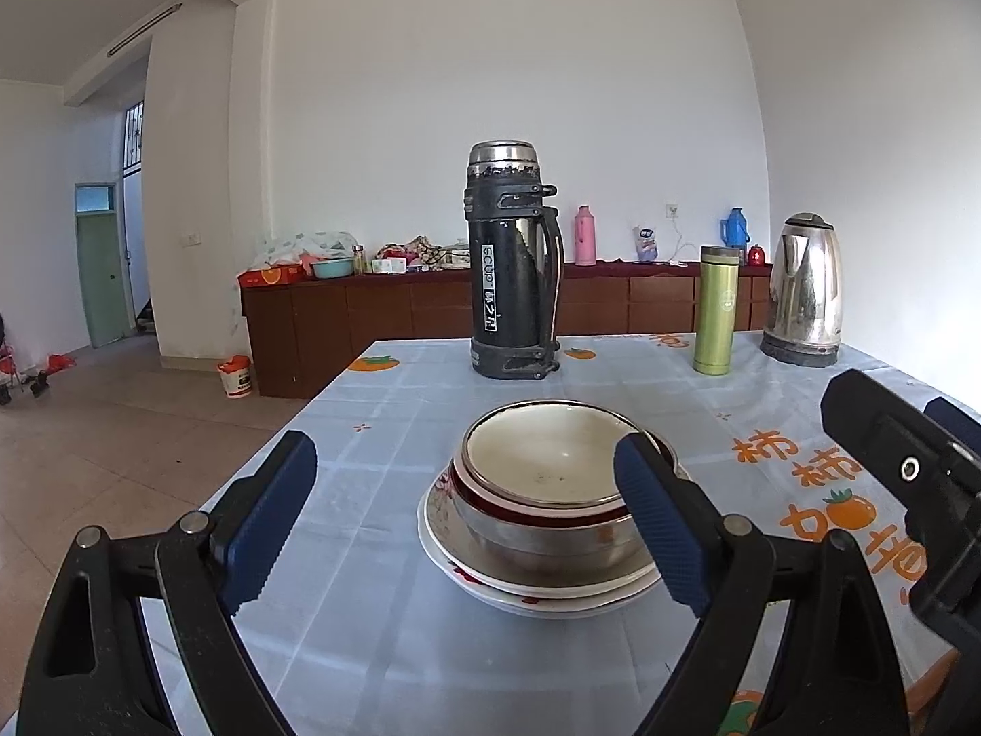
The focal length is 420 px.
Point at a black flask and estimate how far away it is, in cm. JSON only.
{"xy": [512, 261], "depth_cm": 55.2}
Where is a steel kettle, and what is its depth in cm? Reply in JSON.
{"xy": [805, 287], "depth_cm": 51.3}
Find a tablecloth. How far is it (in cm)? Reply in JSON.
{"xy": [390, 397], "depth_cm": 54.0}
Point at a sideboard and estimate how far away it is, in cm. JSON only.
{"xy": [390, 316], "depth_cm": 238.6}
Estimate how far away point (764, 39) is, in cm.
176.2
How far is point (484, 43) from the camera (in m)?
2.327
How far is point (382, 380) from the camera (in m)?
0.606
